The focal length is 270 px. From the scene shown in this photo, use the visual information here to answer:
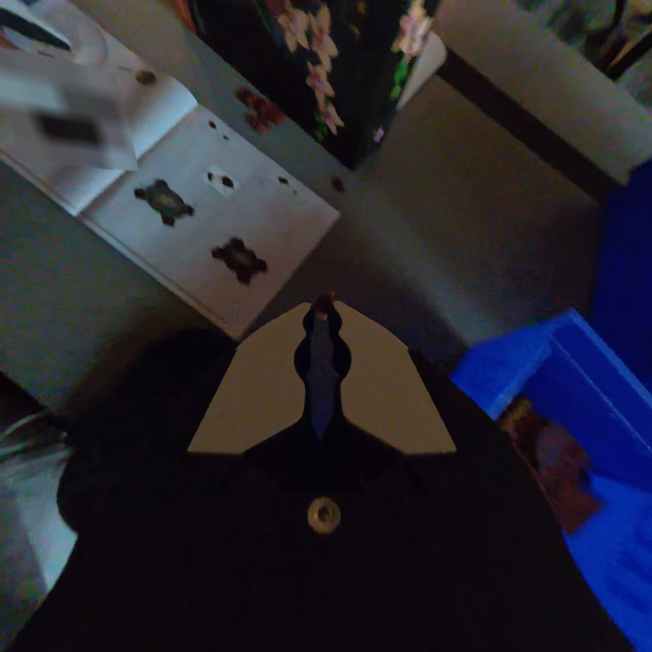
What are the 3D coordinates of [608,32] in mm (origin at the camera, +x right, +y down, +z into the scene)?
(1363, -1419, 1322)

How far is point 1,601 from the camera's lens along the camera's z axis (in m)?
0.212

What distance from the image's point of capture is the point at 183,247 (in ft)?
0.898

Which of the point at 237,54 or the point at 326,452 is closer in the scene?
the point at 326,452

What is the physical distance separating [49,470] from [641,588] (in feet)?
1.609

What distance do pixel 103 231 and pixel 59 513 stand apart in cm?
24.3

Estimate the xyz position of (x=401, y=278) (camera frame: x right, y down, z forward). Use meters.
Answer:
(0.083, -0.052, 0.301)

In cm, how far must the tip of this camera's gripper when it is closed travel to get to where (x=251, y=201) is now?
20.7

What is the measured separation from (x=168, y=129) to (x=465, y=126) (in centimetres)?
35.0

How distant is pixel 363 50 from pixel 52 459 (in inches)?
16.52

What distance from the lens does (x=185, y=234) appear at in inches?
10.86

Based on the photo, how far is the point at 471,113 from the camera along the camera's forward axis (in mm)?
351

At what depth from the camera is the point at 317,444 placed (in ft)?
0.853

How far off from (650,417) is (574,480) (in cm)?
9.7

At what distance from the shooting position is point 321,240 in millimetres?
296

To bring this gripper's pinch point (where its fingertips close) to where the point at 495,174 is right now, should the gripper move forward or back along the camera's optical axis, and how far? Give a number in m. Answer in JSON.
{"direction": "forward", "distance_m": 0.198}

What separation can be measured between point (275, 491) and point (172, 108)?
1.267 feet

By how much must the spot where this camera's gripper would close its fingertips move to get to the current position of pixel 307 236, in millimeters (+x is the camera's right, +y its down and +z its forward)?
(-19, -86, 151)

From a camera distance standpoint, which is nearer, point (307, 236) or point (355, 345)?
point (355, 345)

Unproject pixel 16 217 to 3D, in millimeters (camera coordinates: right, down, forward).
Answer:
(-291, -102, 257)

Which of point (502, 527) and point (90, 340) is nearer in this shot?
point (502, 527)

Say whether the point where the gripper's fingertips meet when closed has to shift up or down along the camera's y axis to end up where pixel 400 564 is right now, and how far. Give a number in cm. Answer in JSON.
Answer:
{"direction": "down", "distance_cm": 4.8}

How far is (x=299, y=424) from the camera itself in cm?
7.0

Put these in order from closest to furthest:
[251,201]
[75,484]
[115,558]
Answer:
[115,558]
[75,484]
[251,201]

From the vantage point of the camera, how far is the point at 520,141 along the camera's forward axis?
355 millimetres

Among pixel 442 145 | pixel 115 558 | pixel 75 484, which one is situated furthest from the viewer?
pixel 442 145

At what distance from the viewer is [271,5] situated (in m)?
0.226
